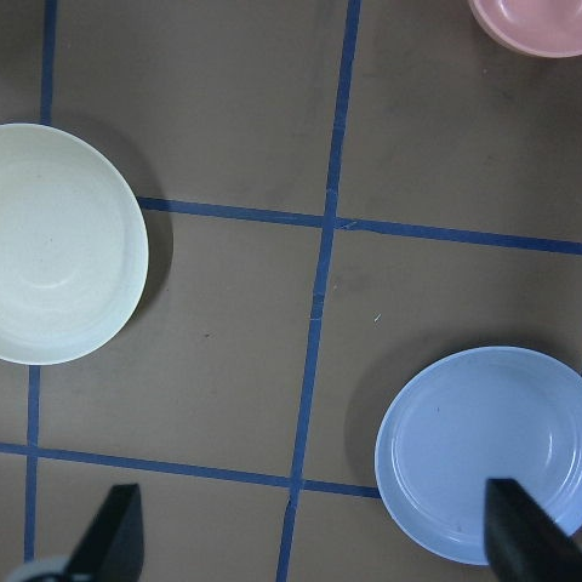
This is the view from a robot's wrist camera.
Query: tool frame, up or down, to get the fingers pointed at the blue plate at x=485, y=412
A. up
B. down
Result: B
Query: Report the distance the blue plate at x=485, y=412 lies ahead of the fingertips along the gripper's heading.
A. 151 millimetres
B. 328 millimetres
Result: B
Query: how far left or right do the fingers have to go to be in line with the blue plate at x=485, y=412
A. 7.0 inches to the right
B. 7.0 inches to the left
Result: A
